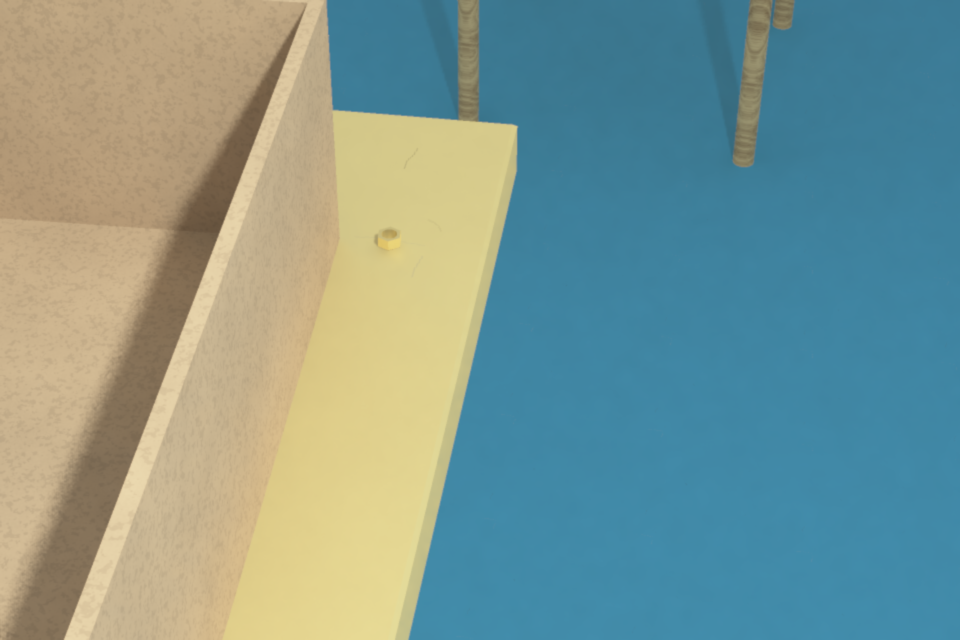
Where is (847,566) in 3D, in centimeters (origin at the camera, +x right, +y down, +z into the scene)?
(37.2, 25.0, 182.3)

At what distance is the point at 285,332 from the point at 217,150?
0.382 ft

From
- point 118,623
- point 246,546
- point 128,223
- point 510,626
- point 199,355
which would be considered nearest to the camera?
point 118,623

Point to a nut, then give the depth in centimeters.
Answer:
(389, 238), 79.5 centimeters

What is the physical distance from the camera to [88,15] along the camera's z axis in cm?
73.1

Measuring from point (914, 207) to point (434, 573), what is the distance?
88.3 cm

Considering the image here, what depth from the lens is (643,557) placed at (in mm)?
1832

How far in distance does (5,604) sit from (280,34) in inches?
9.92

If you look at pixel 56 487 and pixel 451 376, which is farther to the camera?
pixel 451 376

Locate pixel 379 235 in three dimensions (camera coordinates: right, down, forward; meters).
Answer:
(-0.044, -0.037, 0.789)

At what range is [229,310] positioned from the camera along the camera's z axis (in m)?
0.589

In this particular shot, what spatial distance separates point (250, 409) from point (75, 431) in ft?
0.315

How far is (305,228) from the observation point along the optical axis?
0.712 m

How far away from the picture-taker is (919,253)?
2.239 m

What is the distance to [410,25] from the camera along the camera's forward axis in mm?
2682

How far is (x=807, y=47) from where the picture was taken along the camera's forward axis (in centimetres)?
263.4

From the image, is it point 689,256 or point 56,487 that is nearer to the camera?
point 56,487

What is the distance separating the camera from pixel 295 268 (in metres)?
0.698
